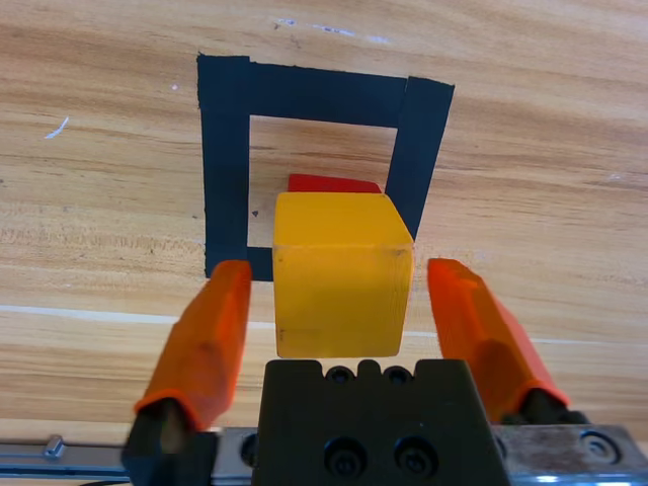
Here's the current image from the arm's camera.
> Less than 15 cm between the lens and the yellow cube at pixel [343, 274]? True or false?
true
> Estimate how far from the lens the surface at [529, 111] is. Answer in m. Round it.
Somewhere near 0.17 m.
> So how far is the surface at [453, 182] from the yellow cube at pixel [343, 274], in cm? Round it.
I get 10 cm.
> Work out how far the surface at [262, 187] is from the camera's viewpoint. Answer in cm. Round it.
18 cm or so.
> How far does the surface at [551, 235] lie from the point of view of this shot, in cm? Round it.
It's 20 cm away.
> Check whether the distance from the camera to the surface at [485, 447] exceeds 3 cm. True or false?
true
